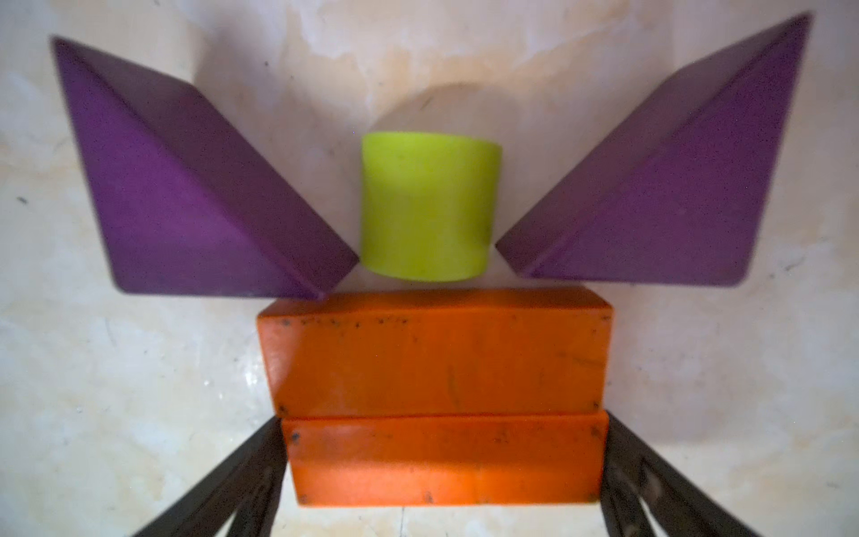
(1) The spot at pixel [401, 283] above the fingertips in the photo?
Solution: Yes
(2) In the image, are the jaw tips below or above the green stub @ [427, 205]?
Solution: Below
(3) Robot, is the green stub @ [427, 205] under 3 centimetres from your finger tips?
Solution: No
